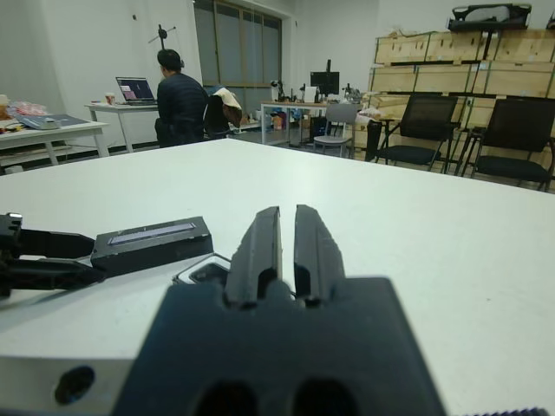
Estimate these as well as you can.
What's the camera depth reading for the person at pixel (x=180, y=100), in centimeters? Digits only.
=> 217.6
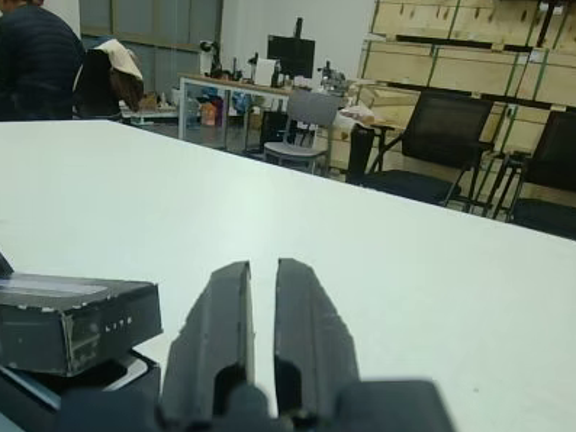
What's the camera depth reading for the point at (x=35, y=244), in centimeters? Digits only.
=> 33.4
